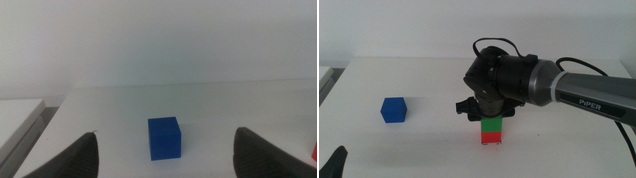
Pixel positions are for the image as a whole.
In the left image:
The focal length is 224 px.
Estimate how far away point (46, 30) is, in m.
0.565
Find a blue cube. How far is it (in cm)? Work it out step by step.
Location: (164, 137)
Edge pixels: (163, 118), (166, 159)
Size in the image = √((166 - 163)² + (159 - 118)²) = 41 px
Physical size ≈ 6.8 cm
Depth = focal length × physical size / size in the image = 224 × 6.8 / 41 = 37.2 cm
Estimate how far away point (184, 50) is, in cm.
60.2
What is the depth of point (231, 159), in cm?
37.1
